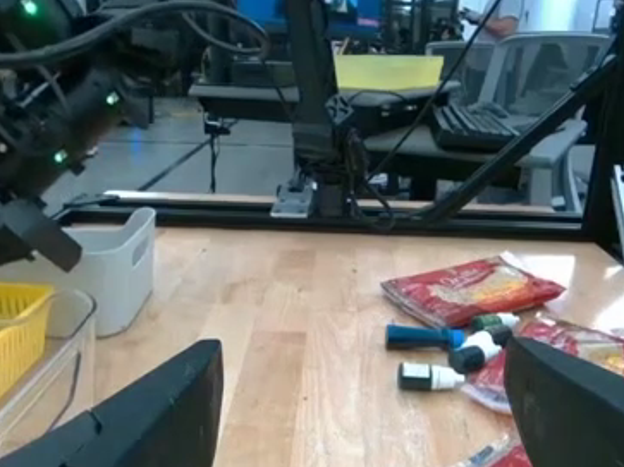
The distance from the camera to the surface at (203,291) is 58cm.
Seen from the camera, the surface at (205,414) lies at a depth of 9cm.
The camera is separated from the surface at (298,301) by 56cm.
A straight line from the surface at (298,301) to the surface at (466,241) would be 29cm long.
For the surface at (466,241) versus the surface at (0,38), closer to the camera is the surface at (0,38).
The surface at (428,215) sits 76cm from the camera.
